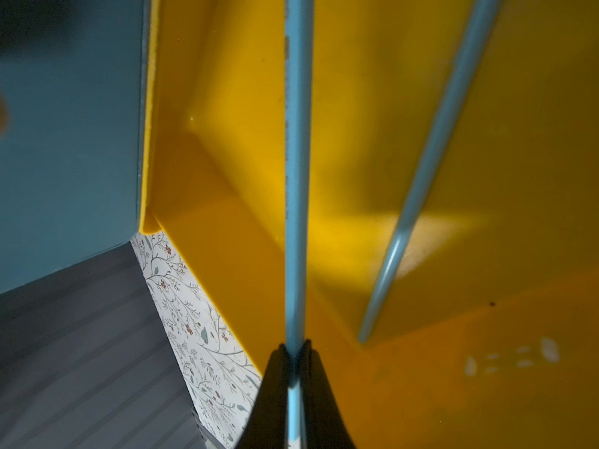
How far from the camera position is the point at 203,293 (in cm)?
30.0

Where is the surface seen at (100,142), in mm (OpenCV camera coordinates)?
(-63, -24, 78)

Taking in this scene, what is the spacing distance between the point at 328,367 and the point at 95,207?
0.443ft

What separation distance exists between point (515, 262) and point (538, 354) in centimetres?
3.0

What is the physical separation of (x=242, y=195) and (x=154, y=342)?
1.569 ft

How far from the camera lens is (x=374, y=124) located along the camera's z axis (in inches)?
4.18

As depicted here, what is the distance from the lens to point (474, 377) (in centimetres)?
10.1

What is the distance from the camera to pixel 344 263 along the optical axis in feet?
0.470

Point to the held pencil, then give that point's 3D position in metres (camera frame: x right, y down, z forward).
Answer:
[297, 156], at (-0.001, -0.017, 0.068)

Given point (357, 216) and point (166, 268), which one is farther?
point (166, 268)

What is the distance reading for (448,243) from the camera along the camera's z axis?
107mm

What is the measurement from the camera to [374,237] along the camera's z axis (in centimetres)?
12.6

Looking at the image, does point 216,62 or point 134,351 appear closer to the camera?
point 216,62

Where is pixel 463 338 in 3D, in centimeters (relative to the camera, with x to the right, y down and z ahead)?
(7.2, 4.6, 11.1)

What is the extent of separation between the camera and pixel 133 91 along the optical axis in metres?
0.073

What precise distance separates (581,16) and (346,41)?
6.8cm

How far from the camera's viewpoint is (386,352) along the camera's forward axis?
142 mm

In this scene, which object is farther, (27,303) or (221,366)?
(27,303)
